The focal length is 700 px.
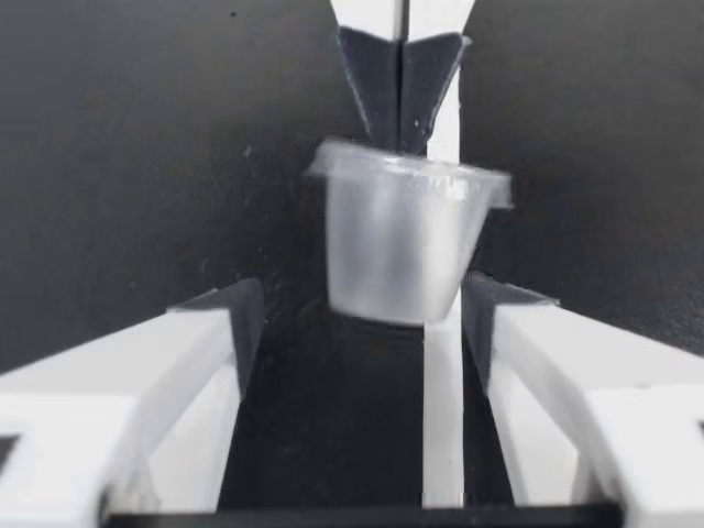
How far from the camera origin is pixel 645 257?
171 mm

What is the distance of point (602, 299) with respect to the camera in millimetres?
167

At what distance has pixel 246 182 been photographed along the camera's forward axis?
18.5 cm

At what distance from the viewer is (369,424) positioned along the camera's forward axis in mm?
155

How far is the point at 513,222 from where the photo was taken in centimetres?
17.7

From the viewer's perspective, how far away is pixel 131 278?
0.173 m

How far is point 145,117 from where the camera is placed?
7.74 inches

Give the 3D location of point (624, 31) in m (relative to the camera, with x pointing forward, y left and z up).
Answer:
(0.206, -0.073, 0.067)

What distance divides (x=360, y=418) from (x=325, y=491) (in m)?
0.017

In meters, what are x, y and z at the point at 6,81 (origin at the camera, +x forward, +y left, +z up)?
(0.205, 0.108, 0.052)

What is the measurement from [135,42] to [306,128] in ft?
0.206

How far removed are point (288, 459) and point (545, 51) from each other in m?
0.134

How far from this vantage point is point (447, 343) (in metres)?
0.163

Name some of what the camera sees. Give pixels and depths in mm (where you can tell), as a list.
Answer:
- narrow white strip [443,397]: 157 mm
- cup [398,235]
